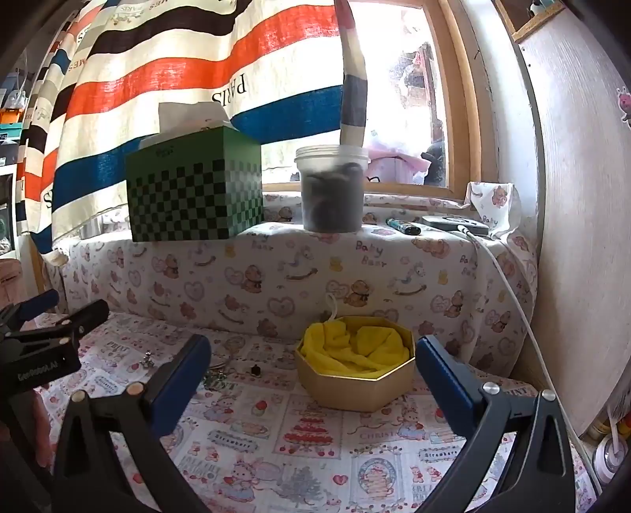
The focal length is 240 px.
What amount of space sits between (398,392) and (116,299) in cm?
49.5

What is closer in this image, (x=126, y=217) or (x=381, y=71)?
(x=381, y=71)

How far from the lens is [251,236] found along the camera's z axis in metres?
0.285

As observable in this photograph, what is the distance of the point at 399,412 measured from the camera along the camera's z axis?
0.181 m

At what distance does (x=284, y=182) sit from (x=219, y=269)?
0.669 ft

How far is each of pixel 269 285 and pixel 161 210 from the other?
0.576 feet

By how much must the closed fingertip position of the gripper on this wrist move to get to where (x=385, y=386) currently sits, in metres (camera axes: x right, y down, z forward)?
(0.060, 0.066, 0.054)

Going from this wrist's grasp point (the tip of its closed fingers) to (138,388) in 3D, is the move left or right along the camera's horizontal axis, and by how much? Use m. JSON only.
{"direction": "left", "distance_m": 0.060}

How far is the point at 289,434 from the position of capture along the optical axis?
0.555ft

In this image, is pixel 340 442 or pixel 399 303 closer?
pixel 340 442

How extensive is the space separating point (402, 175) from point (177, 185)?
393 millimetres

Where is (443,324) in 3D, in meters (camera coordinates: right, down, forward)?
(0.172, 0.077, 0.281)

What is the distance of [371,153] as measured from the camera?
16.43 inches

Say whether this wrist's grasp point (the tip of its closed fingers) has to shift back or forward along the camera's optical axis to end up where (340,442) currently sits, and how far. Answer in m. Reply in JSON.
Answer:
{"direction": "forward", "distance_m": 0.030}

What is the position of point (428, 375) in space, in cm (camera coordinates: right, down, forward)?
(4.9, 4.7, 8.8)

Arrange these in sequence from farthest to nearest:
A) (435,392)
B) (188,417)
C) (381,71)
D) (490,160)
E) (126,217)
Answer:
(126,217)
(381,71)
(490,160)
(188,417)
(435,392)

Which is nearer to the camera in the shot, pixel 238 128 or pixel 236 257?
pixel 236 257

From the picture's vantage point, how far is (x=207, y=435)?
156mm

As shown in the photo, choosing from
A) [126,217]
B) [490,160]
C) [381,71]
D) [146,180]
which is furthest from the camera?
[126,217]

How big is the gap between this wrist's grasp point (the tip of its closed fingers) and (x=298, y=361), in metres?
0.115

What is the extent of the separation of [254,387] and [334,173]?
0.254 metres

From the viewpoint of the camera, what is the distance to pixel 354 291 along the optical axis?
28.8 cm

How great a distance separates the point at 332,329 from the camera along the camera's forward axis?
0.270m

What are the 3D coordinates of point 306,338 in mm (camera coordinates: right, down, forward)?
(-8, 77, 250)

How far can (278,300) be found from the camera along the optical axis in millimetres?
303

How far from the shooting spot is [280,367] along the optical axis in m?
0.263

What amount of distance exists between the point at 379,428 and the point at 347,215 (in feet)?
0.763
